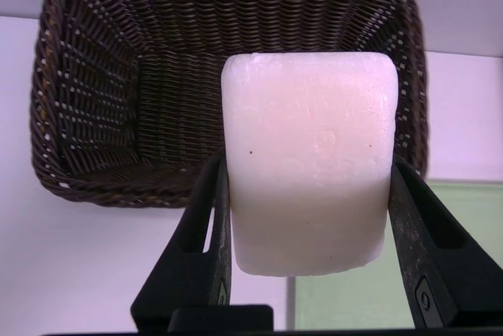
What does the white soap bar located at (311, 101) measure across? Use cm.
Around 6.3 cm.

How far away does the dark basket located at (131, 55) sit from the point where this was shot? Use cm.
Around 30.9 cm.

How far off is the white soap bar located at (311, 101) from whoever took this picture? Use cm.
Around 10.7 cm.

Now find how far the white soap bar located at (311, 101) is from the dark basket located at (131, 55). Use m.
Around 0.279 m.

